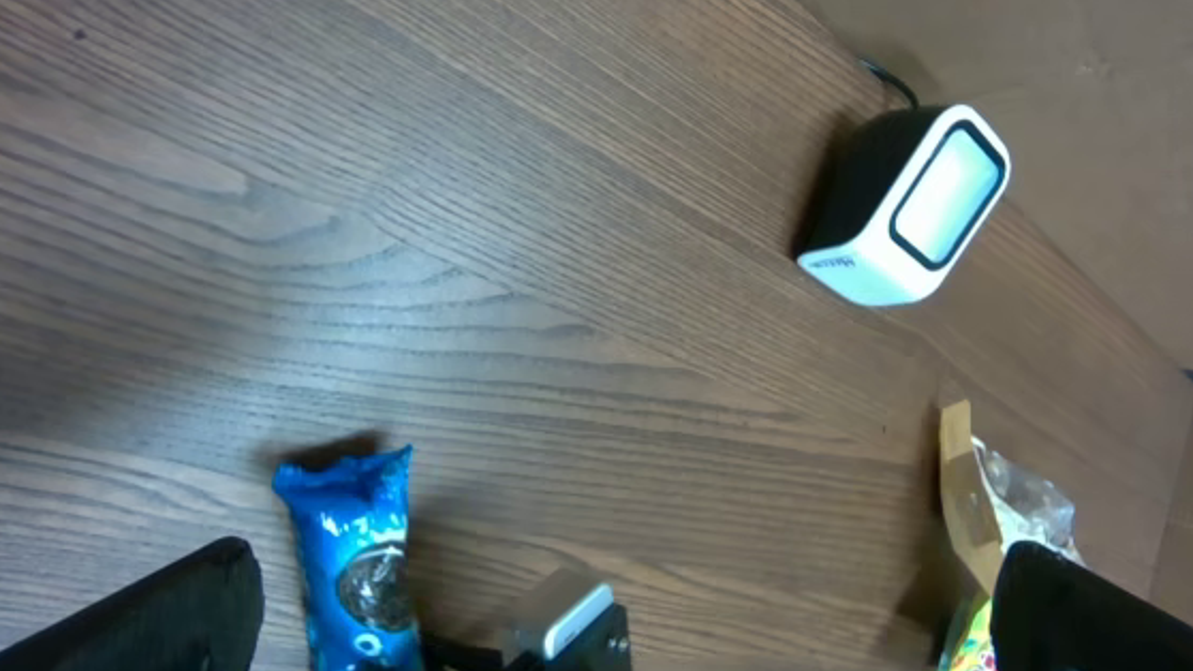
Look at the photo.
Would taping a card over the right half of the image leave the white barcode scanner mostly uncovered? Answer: no
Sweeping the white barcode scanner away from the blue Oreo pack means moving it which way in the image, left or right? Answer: right
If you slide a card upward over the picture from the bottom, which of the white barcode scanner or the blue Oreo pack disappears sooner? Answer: the blue Oreo pack
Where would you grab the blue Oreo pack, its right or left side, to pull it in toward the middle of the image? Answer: right
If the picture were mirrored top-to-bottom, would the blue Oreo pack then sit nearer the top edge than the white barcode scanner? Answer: yes
